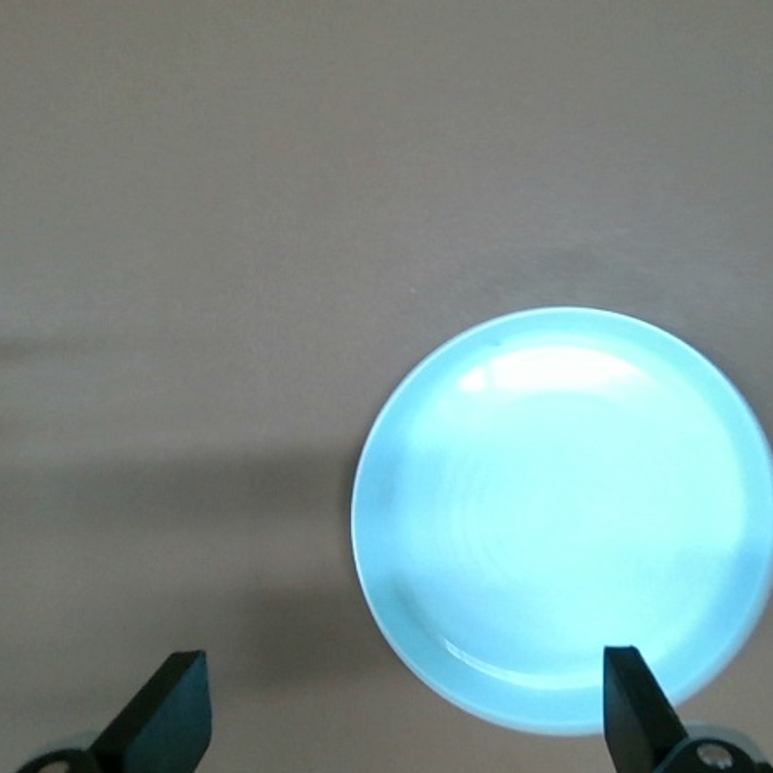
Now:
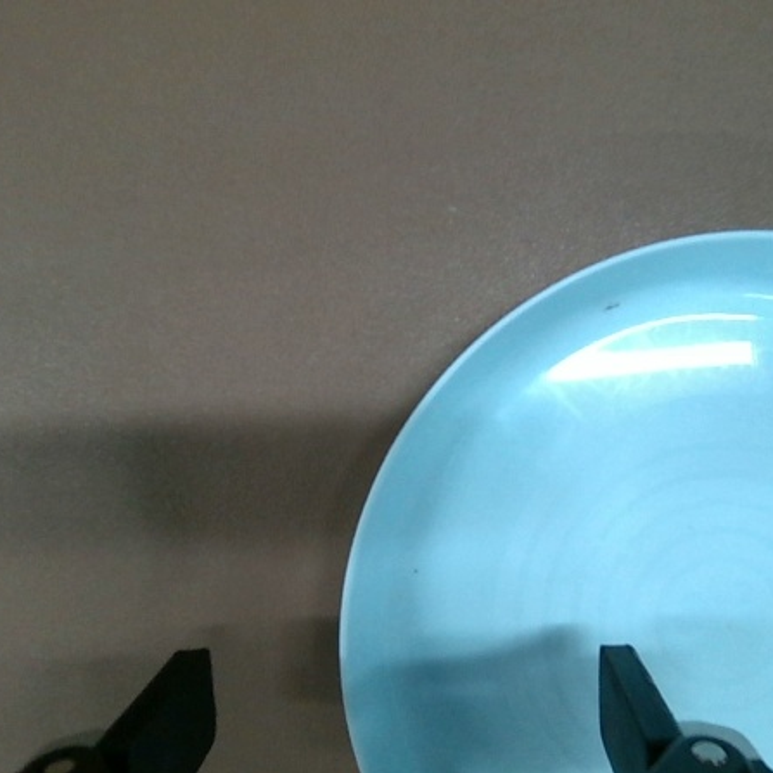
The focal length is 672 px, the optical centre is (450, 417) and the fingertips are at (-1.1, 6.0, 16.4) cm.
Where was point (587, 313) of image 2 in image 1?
[485, 347]
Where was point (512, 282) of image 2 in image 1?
[443, 330]
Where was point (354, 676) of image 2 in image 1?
[368, 583]
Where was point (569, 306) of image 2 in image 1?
[475, 344]
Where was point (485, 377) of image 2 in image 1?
[428, 382]
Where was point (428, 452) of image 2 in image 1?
[395, 430]
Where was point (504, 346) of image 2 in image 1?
[438, 366]
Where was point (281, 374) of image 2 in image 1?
[319, 380]
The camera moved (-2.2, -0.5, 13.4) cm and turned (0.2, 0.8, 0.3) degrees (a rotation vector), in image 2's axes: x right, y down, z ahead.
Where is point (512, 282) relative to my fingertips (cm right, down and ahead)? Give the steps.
Match in image 1: (443, 330)
Lens distortion: small
Corrected for the turn = (443, 330) rotated by (-0.2, -0.8, -0.3) degrees = (433, 332)
Parallax in x = 433 - 512 = -79 px
Pixels from centre = 433 - 450 = -17 px
Depth = (focal length · move right - pixels from centre · move ahead) / parallax = (672 · (-2.2) - (-17) · 13.4) / (-79) = (-1478.4 - (-227.8)) / (-79) = -1250.6 / (-79) = 15.8 cm
Right of the camera = (x - centre x) · depth / focal length = (512 - 450) · 15.8 / 672 = 1.5 cm
Down from the camera = (y - centre y) · depth / focal length = (282 - 417) · 15.8 / 672 = -3.2 cm
Offset = (right, down, depth) - fingertips = (1.5, -3.2, 15.8) - (-1.1, 6.0, 16.4) = (2.6, -9.2, -0.6) cm
Between the fingers? no
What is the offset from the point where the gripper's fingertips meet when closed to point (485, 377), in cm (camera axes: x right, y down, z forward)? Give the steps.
Match in image 1: (428, 382)
Lens distortion: small
Corrected for the turn = (428, 382) rotated by (-0.2, -0.8, -0.3) degrees = (418, 384)
Parallax in x = 418 - 485 = -67 px
Pixels from centre = 418 - 450 = -32 px
Depth = (focal length · move right - pixels from centre · move ahead) / parallax = (672 · (-2.2) - (-32) · 13.4) / (-67) = (-1478.4 - (-428.8)) / (-67) = -1049.6 / (-67) = 15.7 cm
Right of the camera = (x - centre x) · depth / focal length = (485 - 450) · 15.7 / 672 = 0.8 cm
Down from the camera = (y - centre y) · depth / focal length = (377 - 417) · 15.7 / 672 = -0.9 cm
Offset = (right, down, depth) - fingertips = (0.8, -0.9, 15.7) - (-1.1, 6.0, 16.4) = (1.9, -6.9, -0.7) cm
Between the fingers? no
